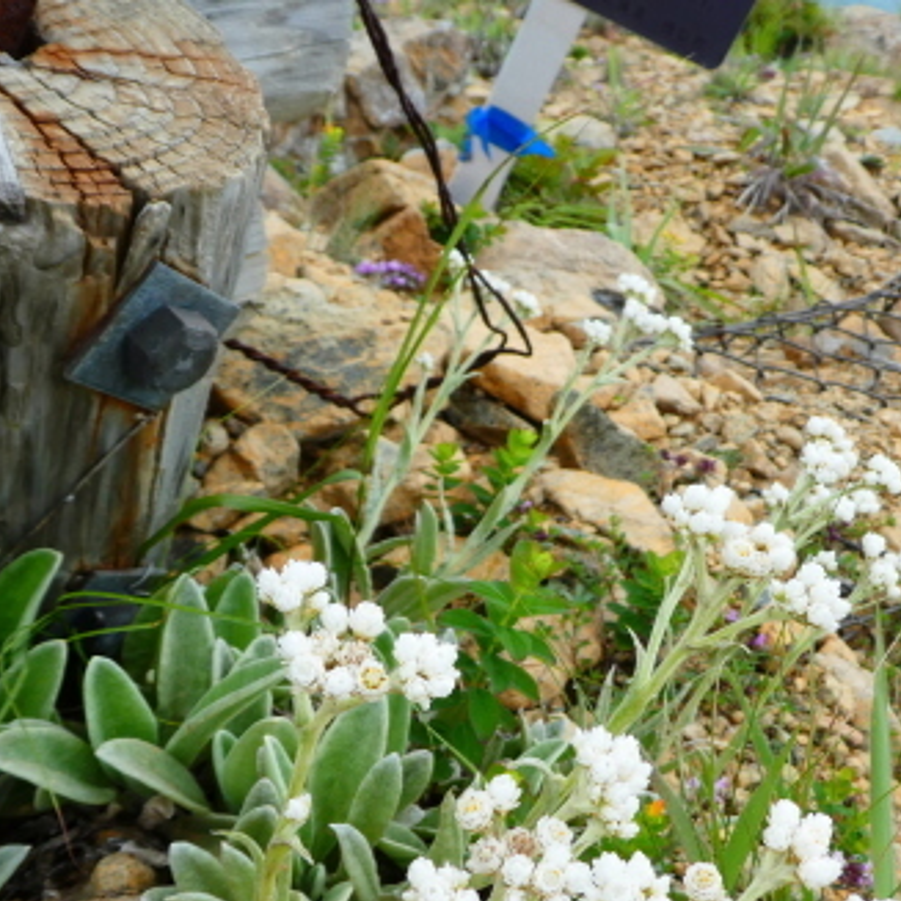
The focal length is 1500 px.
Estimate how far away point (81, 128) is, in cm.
71.9
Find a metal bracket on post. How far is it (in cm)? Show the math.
Position in the image: (155, 340)
Edge pixels: (89, 387), (219, 296)
Size in the image = sqrt((219 - 89)^2 + (387 - 296)^2) = 159 px
True size: about 7.8 cm
Depth = focal length * true size / size in the image = 1500 * 7.8 / 159 = 73.6 cm
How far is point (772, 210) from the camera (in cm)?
189.3
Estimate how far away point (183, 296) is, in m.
0.740
